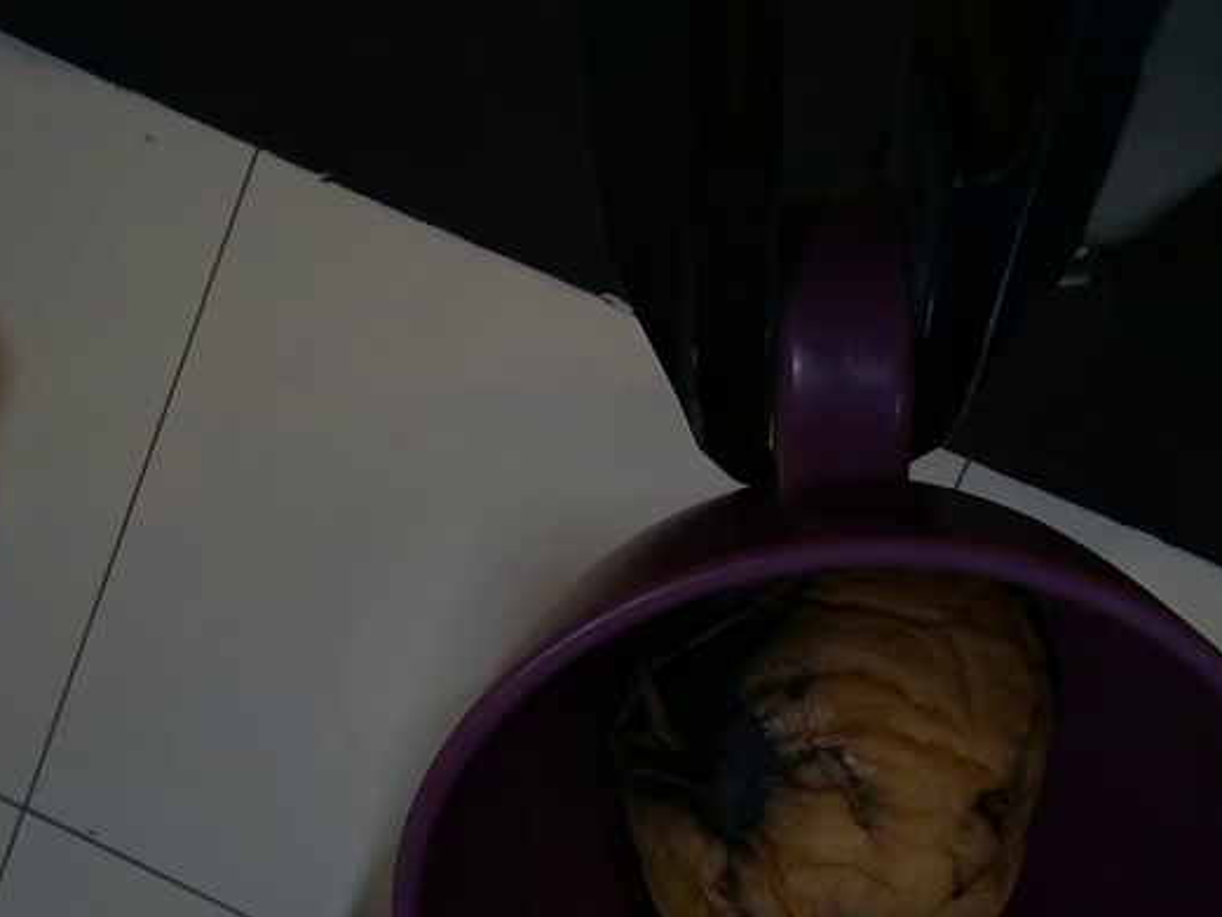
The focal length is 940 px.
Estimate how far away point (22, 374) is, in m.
0.672
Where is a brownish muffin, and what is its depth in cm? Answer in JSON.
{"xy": [833, 739], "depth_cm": 11.7}
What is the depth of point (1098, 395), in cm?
65.5
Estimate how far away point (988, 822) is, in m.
0.121
